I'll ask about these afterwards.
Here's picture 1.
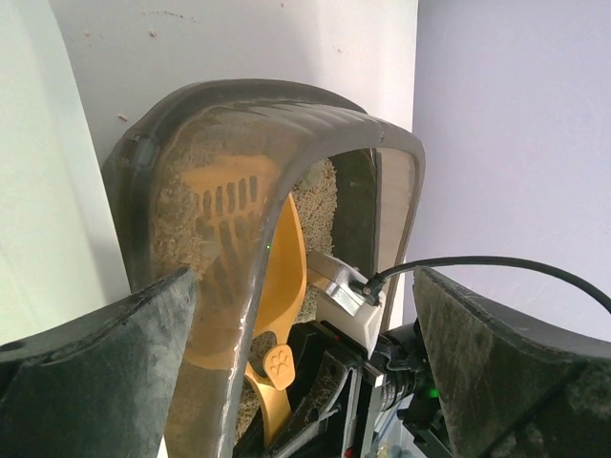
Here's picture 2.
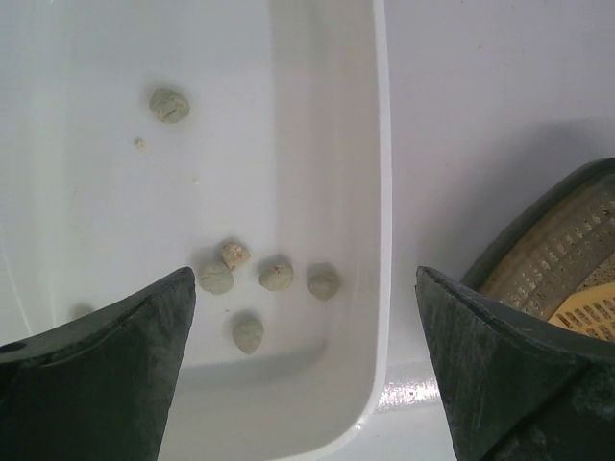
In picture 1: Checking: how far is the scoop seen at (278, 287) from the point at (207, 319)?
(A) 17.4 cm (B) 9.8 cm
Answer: (B)
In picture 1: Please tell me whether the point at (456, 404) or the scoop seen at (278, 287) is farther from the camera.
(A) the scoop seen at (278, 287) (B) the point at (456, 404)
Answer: (A)
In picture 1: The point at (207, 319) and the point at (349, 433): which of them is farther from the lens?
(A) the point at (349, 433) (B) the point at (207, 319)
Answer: (A)
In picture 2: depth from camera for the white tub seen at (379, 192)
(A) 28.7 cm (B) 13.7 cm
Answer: (A)
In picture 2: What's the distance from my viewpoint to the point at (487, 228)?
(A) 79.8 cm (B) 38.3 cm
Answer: (B)
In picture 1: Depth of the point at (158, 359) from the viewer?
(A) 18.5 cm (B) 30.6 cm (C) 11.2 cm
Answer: (C)
